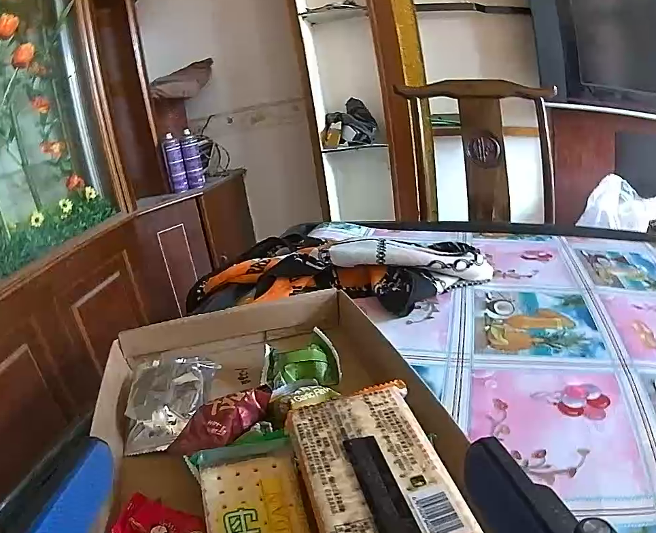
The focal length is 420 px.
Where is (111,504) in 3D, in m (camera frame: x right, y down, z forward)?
(-0.128, 0.140, 0.195)

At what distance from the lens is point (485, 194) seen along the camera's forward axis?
107.8 centimetres

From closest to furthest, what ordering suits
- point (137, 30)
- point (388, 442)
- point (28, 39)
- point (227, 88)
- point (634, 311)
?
point (388, 442)
point (634, 311)
point (28, 39)
point (137, 30)
point (227, 88)

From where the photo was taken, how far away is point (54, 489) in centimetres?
6.5

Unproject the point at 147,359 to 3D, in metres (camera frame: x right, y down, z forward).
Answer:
(-0.156, 0.079, 0.332)

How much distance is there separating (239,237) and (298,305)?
1.388m

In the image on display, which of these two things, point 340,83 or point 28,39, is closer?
point 28,39

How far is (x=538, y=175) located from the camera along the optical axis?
1481 millimetres

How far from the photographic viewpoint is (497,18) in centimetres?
127.5

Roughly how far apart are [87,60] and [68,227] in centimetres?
55.6

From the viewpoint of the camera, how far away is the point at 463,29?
1.325m

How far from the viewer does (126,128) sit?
4.608 feet

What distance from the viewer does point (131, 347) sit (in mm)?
326

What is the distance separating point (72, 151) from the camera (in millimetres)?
1098

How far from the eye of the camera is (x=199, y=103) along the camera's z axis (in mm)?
1667

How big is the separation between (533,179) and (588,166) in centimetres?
24.6

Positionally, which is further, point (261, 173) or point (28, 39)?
point (261, 173)

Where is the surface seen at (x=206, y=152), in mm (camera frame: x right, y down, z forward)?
(-491, -480, 1637)

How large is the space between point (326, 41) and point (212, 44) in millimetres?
503

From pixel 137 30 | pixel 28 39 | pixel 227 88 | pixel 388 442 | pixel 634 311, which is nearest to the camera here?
pixel 388 442

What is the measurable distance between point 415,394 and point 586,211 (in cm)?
142.6

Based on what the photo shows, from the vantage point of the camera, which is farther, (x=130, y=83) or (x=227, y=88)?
(x=227, y=88)

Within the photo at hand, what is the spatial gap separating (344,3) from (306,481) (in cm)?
158.5
